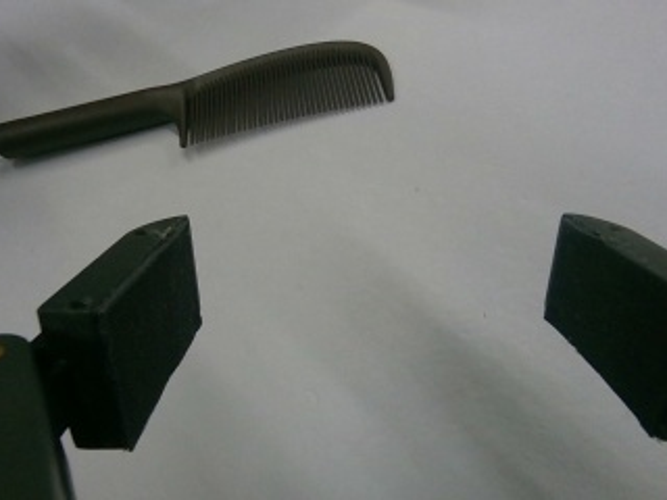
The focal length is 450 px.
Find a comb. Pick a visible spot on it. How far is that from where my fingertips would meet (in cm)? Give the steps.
Where the fingertips would meet: pixel (377, 276), depth ≈ 11.2 cm
Comb: pixel (215, 94), depth ≈ 23.0 cm
Forward = object depth − fingertip depth = 23.0 − 11.2 = 11.8 cm
Right of the fingertips ≈ -7.3 cm
Down from the fingertips ≈ -8.5 cm
Straight-line distance = √(forward² + right² + down²) = √(11.8² + (-7.3)² + (-8.5)²) = 16.3 cm
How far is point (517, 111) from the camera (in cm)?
19.3
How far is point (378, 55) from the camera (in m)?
0.23
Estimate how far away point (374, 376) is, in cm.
14.6
